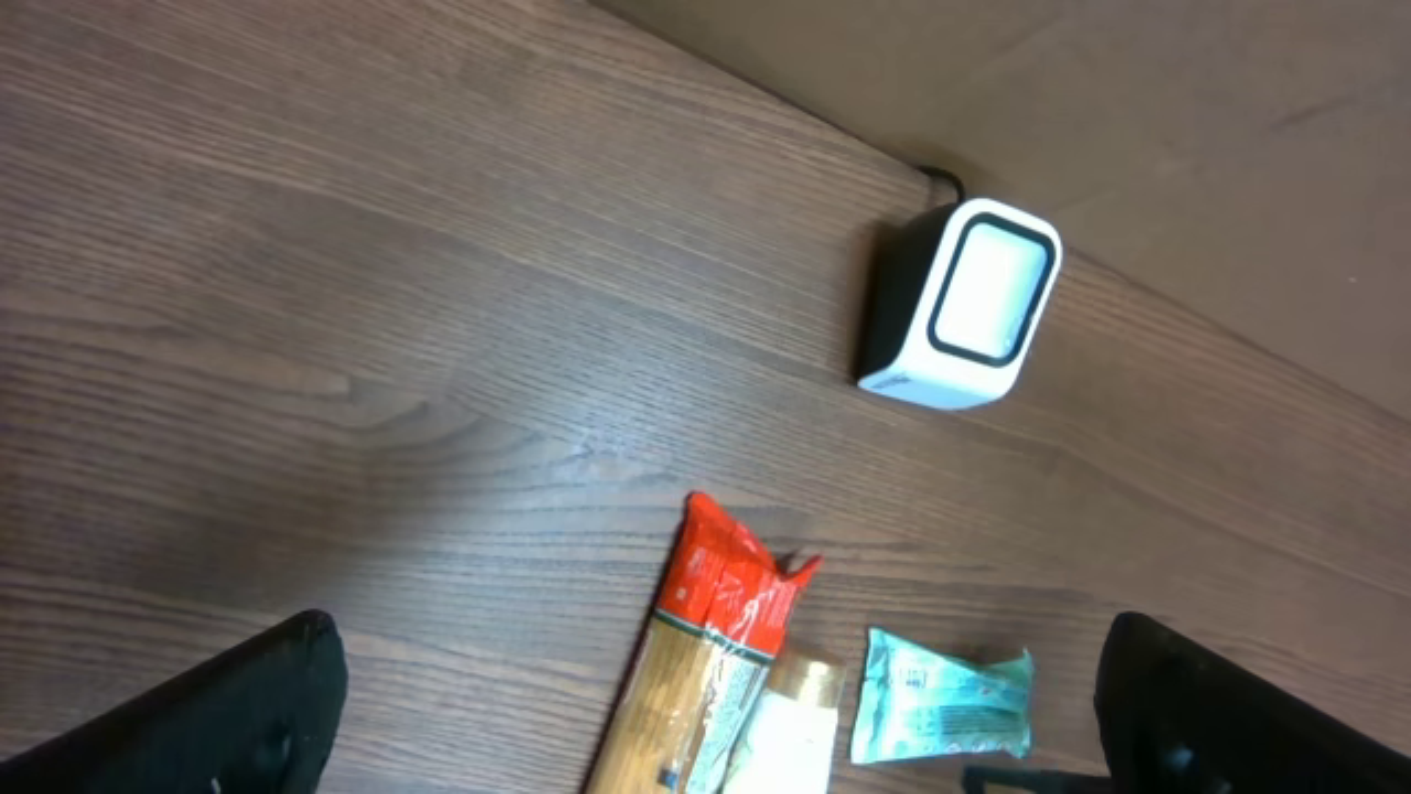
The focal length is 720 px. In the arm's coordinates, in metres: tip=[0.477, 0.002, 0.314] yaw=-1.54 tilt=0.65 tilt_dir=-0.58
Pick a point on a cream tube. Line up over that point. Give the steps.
Cream tube: at (781, 762)
Spot straight below the gripper: (470, 496)
Offset right in the picture ≈ 0.165 m
Offset up in the picture ≈ -0.149 m
Picture right, in the arm's axes = (cos(yaw), sin(yaw)) = (cos(-1.54), sin(-1.54)) = (0.031, -1.000)
Picture up, in the arm's axes = (-sin(yaw), cos(yaw)) = (1.000, 0.031)
Move = offset right × picture right + offset up × picture up = 0.165 × (0.031, -1.000) + (-0.149) × (1.000, 0.031) = (-0.144, -0.170) m
Goal = tip + move = (0.477, 0.002) + (-0.144, -0.170) = (0.333, -0.168) m
Distance to move = √((-0.144)² + (-0.170)²) = 0.223 m
Lined up before the move (within 0.02 m)? 0.223 ≥ 0.02, so no
